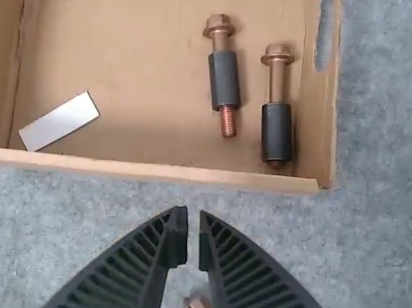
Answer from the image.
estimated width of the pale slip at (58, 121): 1.8 cm
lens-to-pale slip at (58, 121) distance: 24.1 cm
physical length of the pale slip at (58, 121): 5.1 cm
